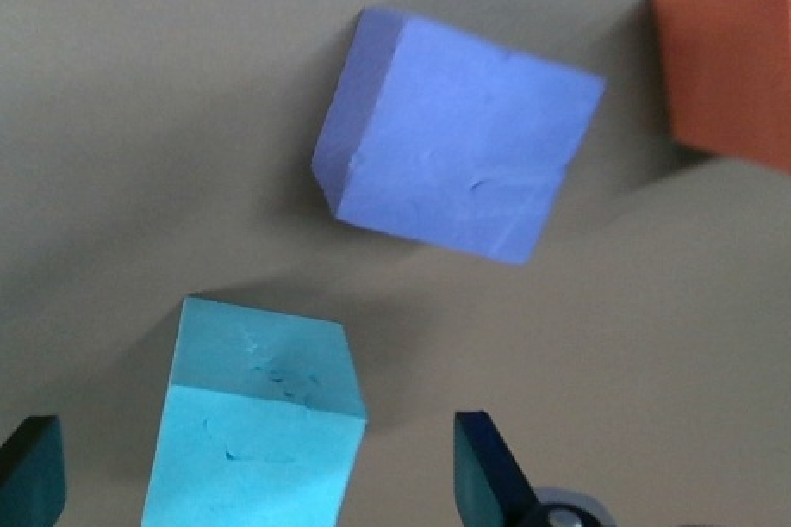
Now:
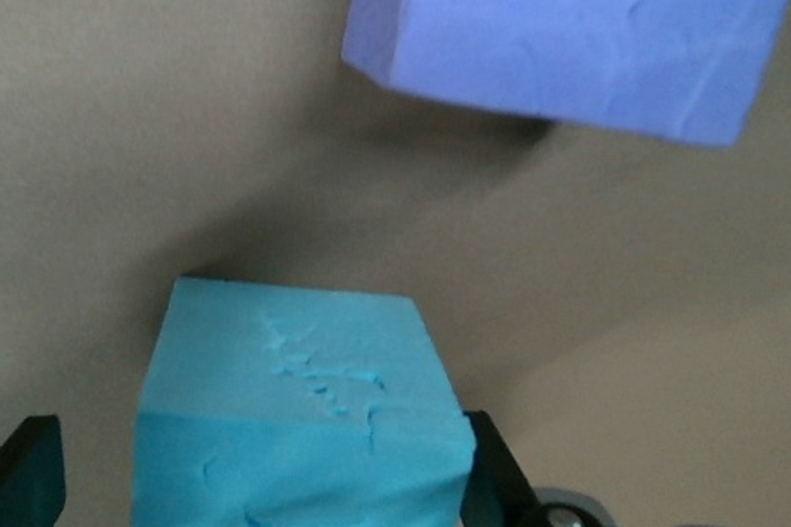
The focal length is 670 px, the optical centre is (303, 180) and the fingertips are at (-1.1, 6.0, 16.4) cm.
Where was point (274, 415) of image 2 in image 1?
[248, 393]
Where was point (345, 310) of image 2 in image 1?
[297, 329]
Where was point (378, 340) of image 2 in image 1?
[316, 351]
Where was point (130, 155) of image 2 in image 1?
[162, 215]
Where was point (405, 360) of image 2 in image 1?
[332, 366]
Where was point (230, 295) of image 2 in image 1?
[221, 313]
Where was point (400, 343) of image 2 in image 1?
[330, 354]
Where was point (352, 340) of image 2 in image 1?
[300, 350]
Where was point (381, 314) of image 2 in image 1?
[320, 334]
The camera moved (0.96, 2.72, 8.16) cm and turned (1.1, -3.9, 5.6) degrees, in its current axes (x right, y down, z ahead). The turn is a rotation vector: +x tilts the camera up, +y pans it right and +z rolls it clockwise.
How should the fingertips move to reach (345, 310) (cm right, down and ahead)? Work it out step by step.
Match in image 1: (297, 329)
Lens distortion: small
Corrected for the turn = (297, 329) rotated by (-1.1, 3.9, -5.6) degrees = (358, 341)
Shift in y = 341 − 310 = 31 px
Pixels from centre = 341 − 180 = 161 px
Depth = (focal length × move down − pixels from centre × move ahead) ÷ shift = (670 × 2.72 − 161 × 8.16) ÷ 31 = (1822.4 − 1313.76) ÷ 31 = 508.64 ÷ 31 = 16.4 cm
Right of the camera = (x − centre x) × depth ÷ focal length = (345 − 303) × 16.4 ÷ 670 = 1.0 cm
Down from the camera = (y − centre y) × depth ÷ focal length = (310 − 180) × 16.4 ÷ 670 = 3.2 cm
Offset = (right, down, depth) − fingertips = (1.0, 3.2, 16.4) − (-1.1, 6.0, 16.4) = (2.1, -2.8, 0.0) cm
If I closed now, would that point be between the fingertips? no
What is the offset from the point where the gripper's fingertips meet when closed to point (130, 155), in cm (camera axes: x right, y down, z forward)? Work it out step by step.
Match in image 1: (162, 215)
Lens distortion: small
Corrected for the turn = (162, 215) rotated by (-1.1, 3.9, -5.6) degrees = (213, 239)
Shift in y = 239 − 155 = 84 px
Pixels from centre = 239 − 180 = 59 px
Depth = (focal length × move down − pixels from centre × move ahead) ÷ shift = (670 × 2.72 − 59 × 8.16) ÷ 84 = (1822.4 − 481.44) ÷ 84 = 1340.96 ÷ 84 = 16.0 cm
Right of the camera = (x − centre x) × depth ÷ focal length = (130 − 303) × 16.0 ÷ 670 = -4.1 cm
Down from the camera = (y − centre y) × depth ÷ focal length = (155 − 180) × 16.0 ÷ 670 = -0.6 cm
Offset = (right, down, depth) − fingertips = (-4.1, -0.6, 16.0) − (-1.1, 6.0, 16.4) = (-3.0, -6.6, -0.4) cm
If I closed now, would that point be between the fingertips? no
